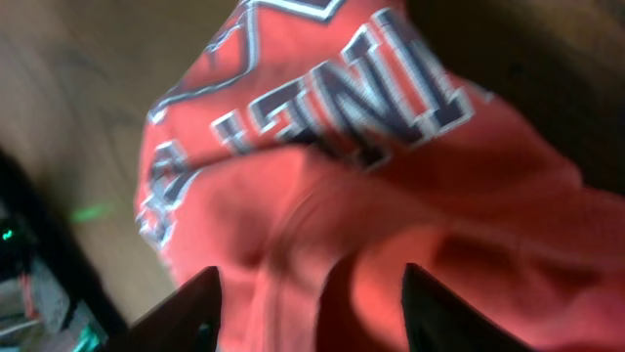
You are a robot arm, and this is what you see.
Operator: How deep is the red cloth at (443, 191) relative to the fingertips, in the gripper's pointing direction?
A: 0.037 meters B: 0.019 meters
Robot: B
Operator: by how far is the red cloth at (443, 191) above or below the gripper axis in the wrist cam image
A: 0.024 meters up B: 0.024 meters down
Robot: A
Operator: Relative to the TCP, is the red cloth at (443, 191) off to the right?
A: No B: Yes
Robot: B
